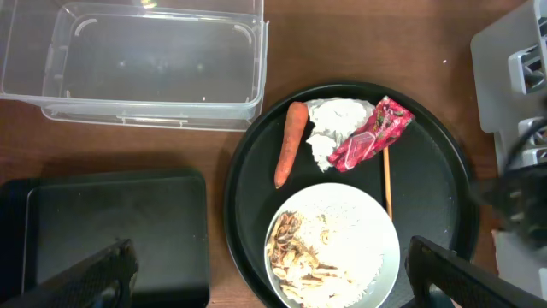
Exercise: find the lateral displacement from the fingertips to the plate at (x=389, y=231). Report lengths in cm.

Right 16.3 cm.

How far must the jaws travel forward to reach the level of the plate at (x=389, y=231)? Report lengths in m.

0.232 m.

